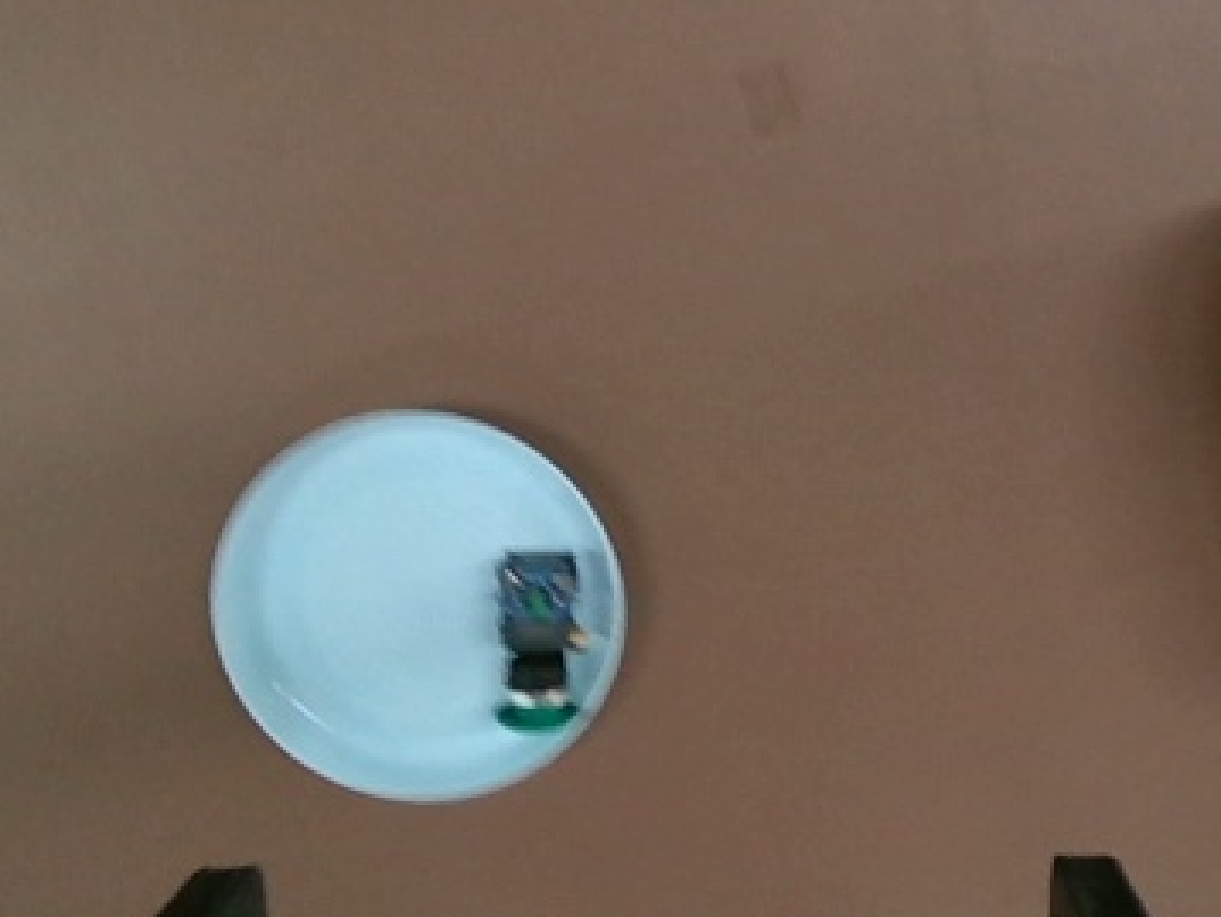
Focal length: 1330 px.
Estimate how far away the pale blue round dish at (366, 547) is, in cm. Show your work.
Real size ≈ 18.9 cm
Opposite edges: (213, 606), (625, 606)
Apparent size = 625 - 213 = 412 px
Depth = focal length * real size / apparent size = 1330 * 18.9 / 412 = 61.0 cm
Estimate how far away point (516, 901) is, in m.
0.650
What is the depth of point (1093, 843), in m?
0.665
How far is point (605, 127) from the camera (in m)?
0.591
